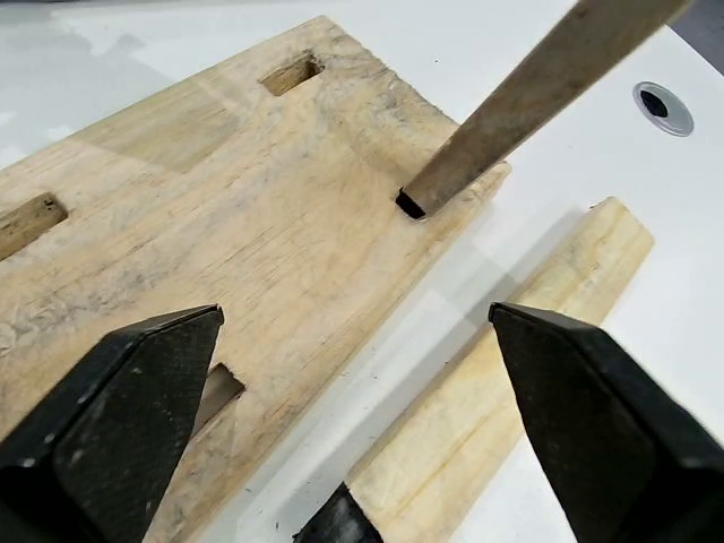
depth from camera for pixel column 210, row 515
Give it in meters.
Its depth is about 0.110 meters.
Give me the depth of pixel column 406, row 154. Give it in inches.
6.7 inches, roughly.
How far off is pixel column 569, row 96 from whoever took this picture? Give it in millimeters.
It's 101 millimeters away.
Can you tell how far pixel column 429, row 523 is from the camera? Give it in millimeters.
Roughly 118 millimeters.
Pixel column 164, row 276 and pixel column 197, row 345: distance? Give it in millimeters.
roughly 61 millimeters
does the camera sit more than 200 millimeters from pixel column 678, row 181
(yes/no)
yes
